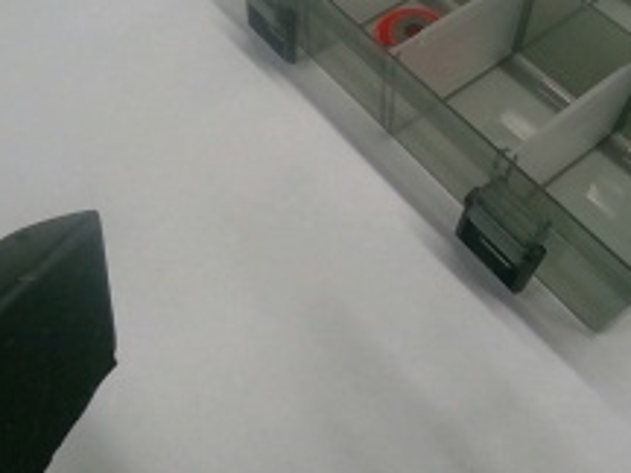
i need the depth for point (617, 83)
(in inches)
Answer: around 7.0 in
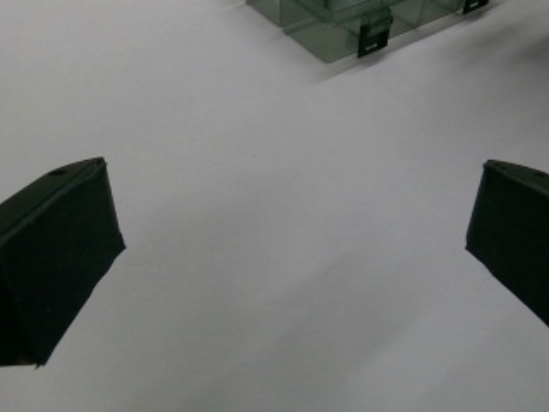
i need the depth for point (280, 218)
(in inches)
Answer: around 7.9 in
